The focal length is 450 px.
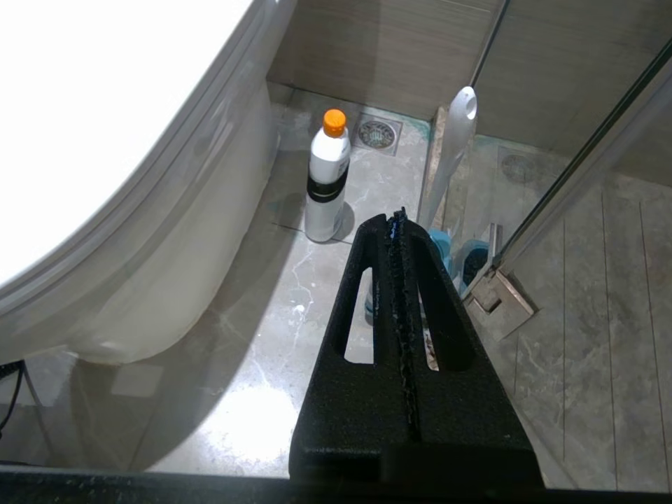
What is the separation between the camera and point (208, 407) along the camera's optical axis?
66.6 cm

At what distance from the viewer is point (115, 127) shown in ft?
1.194

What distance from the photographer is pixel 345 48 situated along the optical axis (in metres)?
0.872

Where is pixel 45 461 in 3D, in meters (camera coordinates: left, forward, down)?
(0.389, 0.608, 0.282)

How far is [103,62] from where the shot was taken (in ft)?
1.273

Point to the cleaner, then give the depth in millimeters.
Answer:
(324,178), 666 millimeters

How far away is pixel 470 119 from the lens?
415 millimetres

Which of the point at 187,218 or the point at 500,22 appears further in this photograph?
the point at 500,22

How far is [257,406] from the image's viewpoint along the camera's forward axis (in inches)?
26.52

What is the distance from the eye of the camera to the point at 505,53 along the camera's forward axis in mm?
772

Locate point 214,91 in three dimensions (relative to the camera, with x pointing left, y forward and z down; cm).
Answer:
(11.6, 43.1, -15.3)

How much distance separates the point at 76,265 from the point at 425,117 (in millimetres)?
798

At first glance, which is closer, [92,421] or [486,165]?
[92,421]

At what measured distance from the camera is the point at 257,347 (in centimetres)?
71.4

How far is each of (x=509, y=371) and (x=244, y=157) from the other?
0.550 metres

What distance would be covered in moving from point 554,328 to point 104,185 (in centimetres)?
68.9

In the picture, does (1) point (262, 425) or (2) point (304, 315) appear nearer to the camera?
(1) point (262, 425)

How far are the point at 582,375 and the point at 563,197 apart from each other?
0.480m
